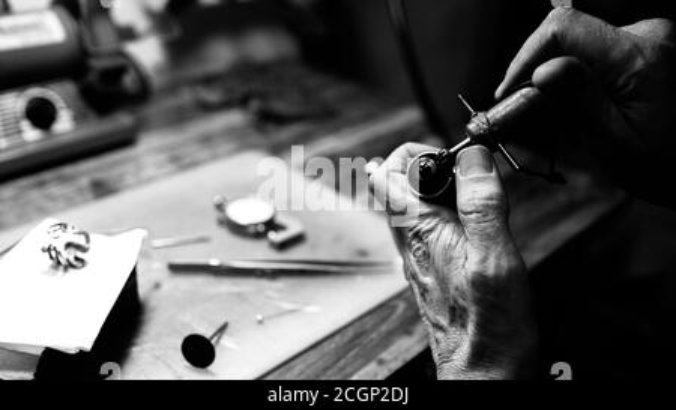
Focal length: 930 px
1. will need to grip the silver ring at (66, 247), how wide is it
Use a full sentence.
The silver ring at (66, 247) is approximately 2.2 centimetres in width.
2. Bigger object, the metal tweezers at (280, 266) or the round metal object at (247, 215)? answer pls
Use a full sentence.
Going by longest dimension, the larger of the metal tweezers at (280, 266) and the round metal object at (247, 215) is the metal tweezers.
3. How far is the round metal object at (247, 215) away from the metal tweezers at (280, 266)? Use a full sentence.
The round metal object at (247, 215) and the metal tweezers at (280, 266) sit about 4.4 centimetres from each other.
